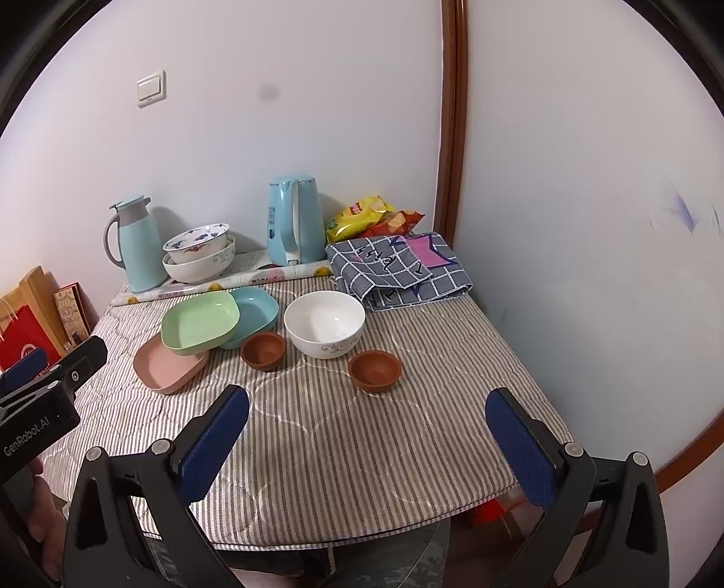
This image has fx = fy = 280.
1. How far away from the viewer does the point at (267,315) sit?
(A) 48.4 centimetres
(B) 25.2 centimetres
A
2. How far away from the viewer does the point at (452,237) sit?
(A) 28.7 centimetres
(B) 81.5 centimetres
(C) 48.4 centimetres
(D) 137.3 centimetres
B
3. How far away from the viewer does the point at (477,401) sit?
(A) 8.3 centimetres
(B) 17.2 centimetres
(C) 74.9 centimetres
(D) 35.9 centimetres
D
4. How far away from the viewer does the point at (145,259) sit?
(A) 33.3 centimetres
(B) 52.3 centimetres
B
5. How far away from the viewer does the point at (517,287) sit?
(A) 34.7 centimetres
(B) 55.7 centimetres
B
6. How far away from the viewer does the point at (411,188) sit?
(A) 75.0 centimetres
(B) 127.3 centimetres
A
